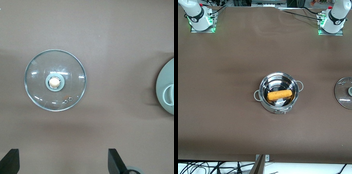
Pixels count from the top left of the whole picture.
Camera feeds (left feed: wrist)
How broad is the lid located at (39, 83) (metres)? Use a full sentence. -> The breadth of the lid located at (39, 83) is about 0.241 metres.
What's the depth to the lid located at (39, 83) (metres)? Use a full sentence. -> From where the picture was taken, the lid located at (39, 83) is about 0.590 metres away.
